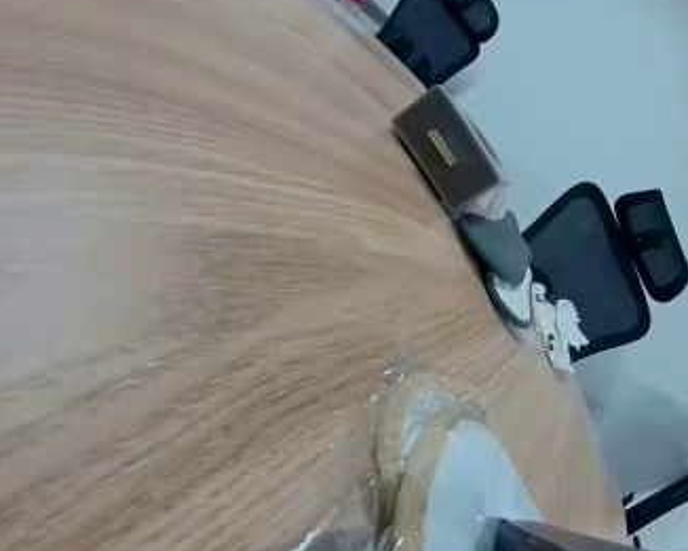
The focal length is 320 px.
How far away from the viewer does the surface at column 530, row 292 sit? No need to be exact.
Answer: About 391 mm
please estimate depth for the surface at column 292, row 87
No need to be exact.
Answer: About 227 mm
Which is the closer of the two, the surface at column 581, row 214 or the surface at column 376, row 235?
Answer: The surface at column 376, row 235
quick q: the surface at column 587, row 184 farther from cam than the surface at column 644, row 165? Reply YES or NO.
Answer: NO
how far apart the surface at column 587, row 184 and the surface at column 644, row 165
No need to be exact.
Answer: About 681 mm
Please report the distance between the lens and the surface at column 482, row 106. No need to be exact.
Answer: About 1509 mm
